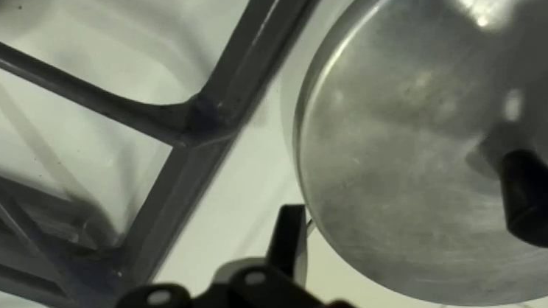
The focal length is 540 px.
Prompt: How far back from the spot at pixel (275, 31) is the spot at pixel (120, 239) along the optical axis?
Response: 92 millimeters

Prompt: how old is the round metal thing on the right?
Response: can't tell from a photo

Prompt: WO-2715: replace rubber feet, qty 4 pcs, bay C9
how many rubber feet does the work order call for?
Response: 4 pcs

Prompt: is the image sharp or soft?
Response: It's fairly soft, with fine detail a bit blurred.

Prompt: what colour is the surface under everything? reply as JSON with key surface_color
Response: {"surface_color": "white"}

